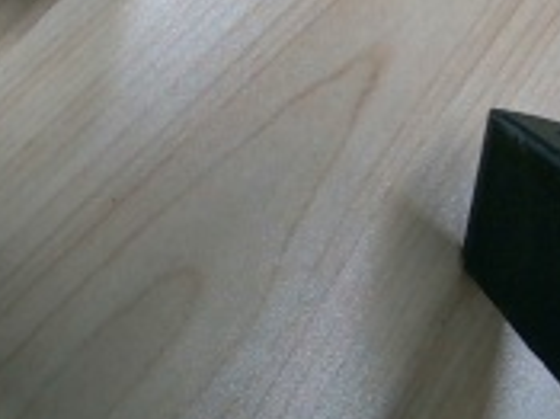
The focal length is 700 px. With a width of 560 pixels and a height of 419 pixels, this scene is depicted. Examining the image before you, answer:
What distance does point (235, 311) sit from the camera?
10.1 centimetres

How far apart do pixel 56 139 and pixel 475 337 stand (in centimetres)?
7.0

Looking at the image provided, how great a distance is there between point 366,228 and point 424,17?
0.139ft

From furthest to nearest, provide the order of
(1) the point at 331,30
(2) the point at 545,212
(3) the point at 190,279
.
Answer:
(1) the point at 331,30 → (3) the point at 190,279 → (2) the point at 545,212

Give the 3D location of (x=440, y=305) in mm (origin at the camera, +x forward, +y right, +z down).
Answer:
(107, 23, 14)

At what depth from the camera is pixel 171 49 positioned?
0.12m

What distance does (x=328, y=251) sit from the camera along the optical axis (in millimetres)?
107

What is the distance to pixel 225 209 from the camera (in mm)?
107

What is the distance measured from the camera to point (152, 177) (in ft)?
0.35

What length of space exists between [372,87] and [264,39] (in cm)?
2.0

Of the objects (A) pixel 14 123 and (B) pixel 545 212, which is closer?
(B) pixel 545 212

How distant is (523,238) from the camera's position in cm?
8.6

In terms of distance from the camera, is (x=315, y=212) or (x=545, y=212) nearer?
(x=545, y=212)

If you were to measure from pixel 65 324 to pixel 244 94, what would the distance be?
47 mm

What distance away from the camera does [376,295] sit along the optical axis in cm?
10.6

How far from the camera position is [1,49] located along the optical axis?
11.1 centimetres

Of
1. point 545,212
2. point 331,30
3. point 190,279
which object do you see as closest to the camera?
point 545,212

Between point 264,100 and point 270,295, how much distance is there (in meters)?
0.03

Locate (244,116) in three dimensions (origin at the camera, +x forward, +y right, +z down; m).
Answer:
(0.113, -0.006, -0.015)

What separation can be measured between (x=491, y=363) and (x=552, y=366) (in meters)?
0.02

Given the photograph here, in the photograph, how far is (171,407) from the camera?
0.10m

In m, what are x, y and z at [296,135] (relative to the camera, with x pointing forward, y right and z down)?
(0.114, 0.002, -0.012)
